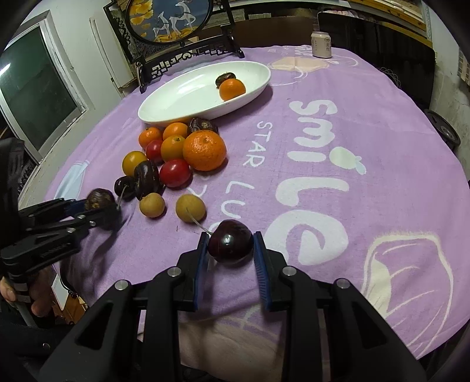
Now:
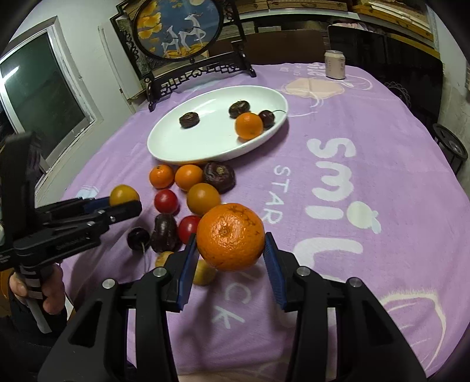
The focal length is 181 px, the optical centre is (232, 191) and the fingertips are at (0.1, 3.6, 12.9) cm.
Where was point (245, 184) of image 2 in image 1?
[229, 137]
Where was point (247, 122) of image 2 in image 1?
[231, 87]
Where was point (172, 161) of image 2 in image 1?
[160, 121]
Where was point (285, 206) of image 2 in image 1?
[267, 152]
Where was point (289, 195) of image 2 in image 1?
[271, 143]
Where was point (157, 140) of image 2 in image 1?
[146, 109]
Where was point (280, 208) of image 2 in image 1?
[263, 154]
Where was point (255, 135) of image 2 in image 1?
[238, 95]
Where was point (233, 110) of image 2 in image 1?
[219, 81]
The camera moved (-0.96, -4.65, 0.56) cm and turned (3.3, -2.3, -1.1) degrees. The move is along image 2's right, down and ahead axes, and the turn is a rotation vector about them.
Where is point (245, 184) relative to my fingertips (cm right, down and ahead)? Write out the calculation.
Match in image 1: (229, 137)
Lens distortion: small
Corrected for the turn = (229, 137) rotated by (-3.3, 2.3, 1.1) degrees = (237, 148)
Shift in y = 148 − 184 = -36 px
Pixels from centre = 148 − 191 = -43 px
Depth = (focal length × move down − pixels from centre × move ahead) ÷ shift = (181 × (-4.65) − (-43) × 0.56) ÷ (-36) = (-841.65 − (-24.08)) ÷ (-36) = -817.57 ÷ (-36) = 22.7 cm
Right of the camera = (x − centre x) × depth ÷ focal length = (245 − 232) × 22.7 ÷ 181 = 1.6 cm
Down from the camera = (y − centre y) × depth ÷ focal length = (184 − 191) × 22.7 ÷ 181 = -0.9 cm
From the fingertips = (right, down, depth) − fingertips = (1.6, -0.9, 22.7) − (0.1, 3.6, 12.9) = (1.5, -4.5, 9.8) cm
Between the fingers? no
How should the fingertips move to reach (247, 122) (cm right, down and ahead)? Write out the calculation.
Match in image 1: (231, 87)
Lens distortion: too large to triangulate
Depth by eye ≈ 23.6 cm
Right of the camera ≈ 2.1 cm
Down from the camera ≈ -9.5 cm
From the fingertips = (right, down, depth) − fingertips = (2.1, -9.5, 23.6) − (0.1, 3.6, 12.9) = (2.0, -13.1, 10.7) cm
Between the fingers? no
